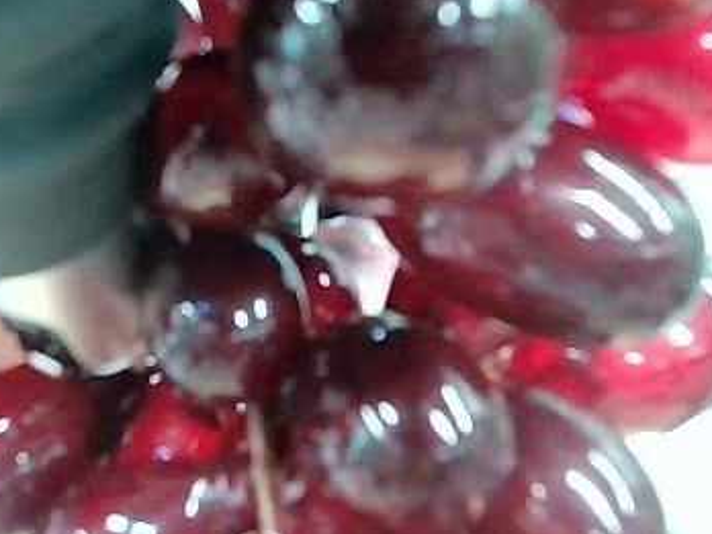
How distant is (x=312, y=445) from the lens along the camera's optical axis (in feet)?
0.25

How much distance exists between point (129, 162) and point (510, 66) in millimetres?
37

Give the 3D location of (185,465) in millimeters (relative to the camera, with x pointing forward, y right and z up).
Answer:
(83, -22, -26)

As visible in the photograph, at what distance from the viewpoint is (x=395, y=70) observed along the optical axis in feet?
0.18

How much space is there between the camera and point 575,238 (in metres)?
0.07

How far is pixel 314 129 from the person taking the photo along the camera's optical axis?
5.9 cm

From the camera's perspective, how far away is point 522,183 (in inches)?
2.81

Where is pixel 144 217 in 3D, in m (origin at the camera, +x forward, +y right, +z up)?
(0.075, -0.026, 0.006)

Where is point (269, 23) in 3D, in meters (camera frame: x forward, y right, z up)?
(0.058, -0.008, 0.023)

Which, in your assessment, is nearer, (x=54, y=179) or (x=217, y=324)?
(x=54, y=179)

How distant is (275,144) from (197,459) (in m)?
0.04

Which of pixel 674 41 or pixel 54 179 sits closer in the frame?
pixel 54 179

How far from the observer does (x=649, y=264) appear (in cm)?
7.3

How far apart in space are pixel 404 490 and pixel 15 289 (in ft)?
0.15

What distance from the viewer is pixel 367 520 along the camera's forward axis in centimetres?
7.7

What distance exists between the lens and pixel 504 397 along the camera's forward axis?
0.09 m

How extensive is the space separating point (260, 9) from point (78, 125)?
0.068 feet

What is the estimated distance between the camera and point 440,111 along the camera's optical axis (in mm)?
57

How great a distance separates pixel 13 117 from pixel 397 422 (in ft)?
0.17

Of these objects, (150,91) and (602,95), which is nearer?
(150,91)
